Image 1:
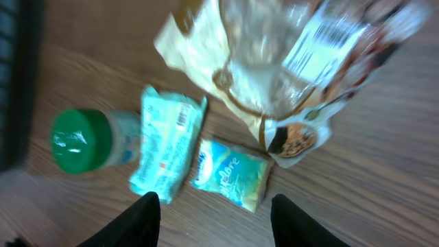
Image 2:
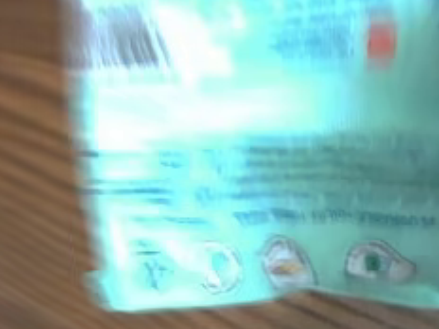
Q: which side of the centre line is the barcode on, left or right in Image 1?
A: right
